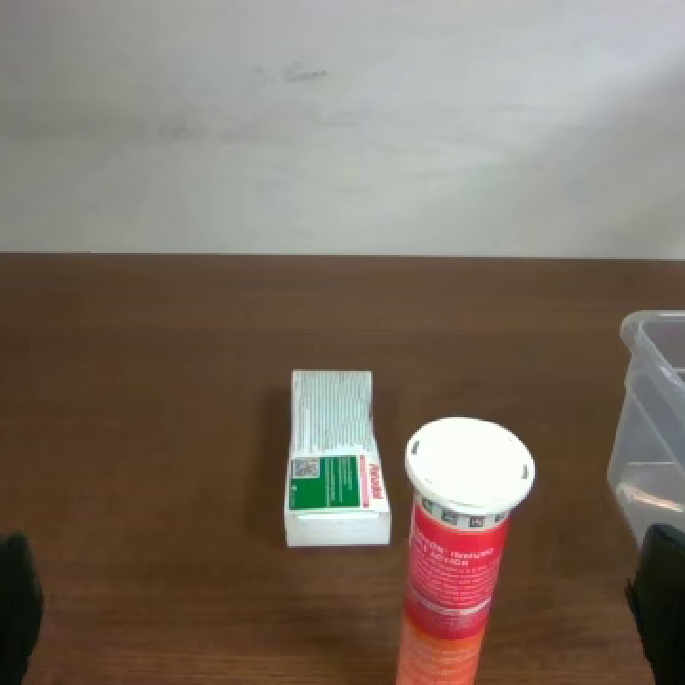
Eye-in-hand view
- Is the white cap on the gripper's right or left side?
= right
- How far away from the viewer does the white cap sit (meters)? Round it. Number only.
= 0.16
